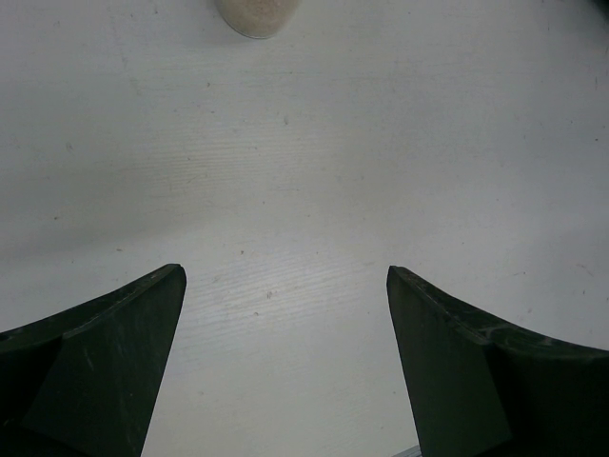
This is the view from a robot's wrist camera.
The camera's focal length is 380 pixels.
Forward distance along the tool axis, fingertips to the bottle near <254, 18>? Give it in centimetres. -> 21.8
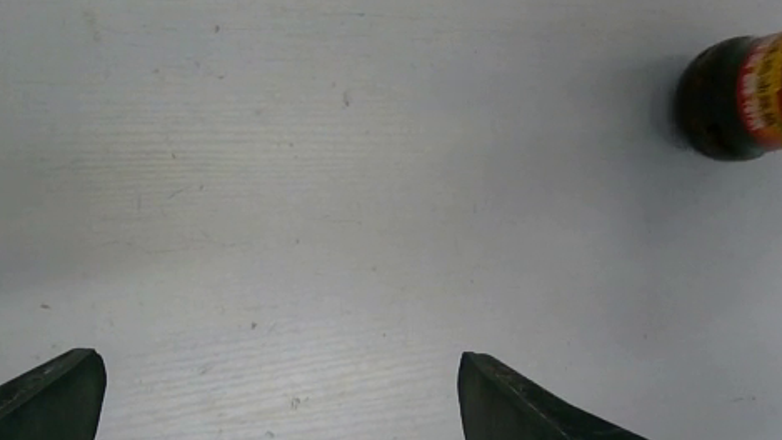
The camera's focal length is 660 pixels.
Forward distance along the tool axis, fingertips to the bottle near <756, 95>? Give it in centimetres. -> 20.4
